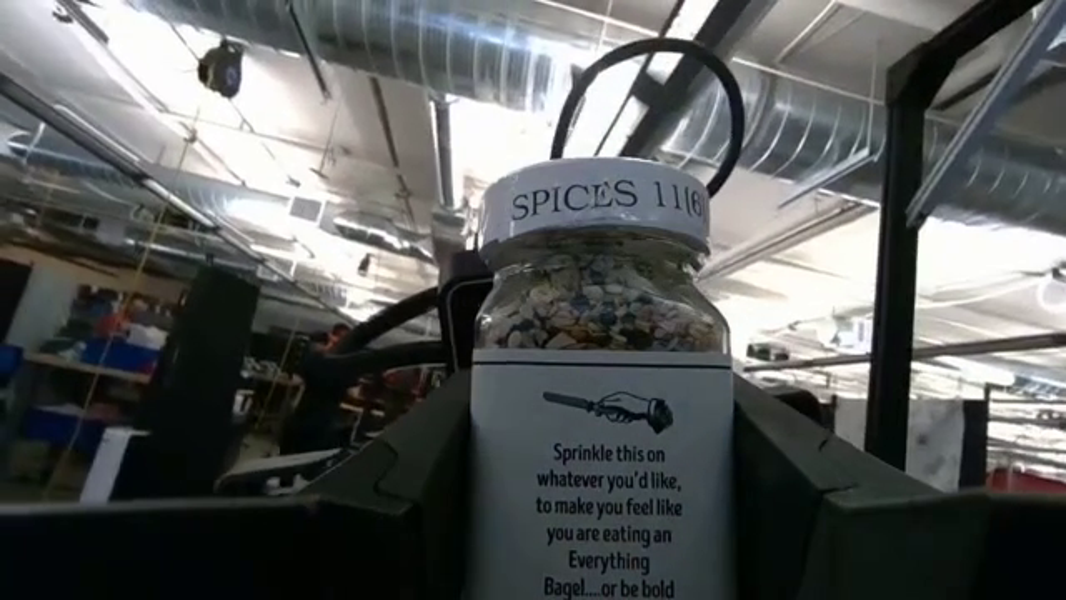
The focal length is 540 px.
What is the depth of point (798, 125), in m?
2.162
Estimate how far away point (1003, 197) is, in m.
2.239
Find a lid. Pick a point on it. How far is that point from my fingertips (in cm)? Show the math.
Where the fingertips would meet: pixel (586, 399), depth ≈ 11.0 cm
Lid: pixel (563, 194), depth ≈ 8.7 cm
Ahead = object depth - fingertip depth = 8.7 - 11.0 = -2.3 cm
Right of the fingertips ≈ -0.6 cm
Down from the fingertips ≈ -3.7 cm
Total distance = √(ahead² + right² + down²) = √((-2.3)² + (-0.6)² + (-3.7)²) = 4.4 cm
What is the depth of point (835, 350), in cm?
415.0
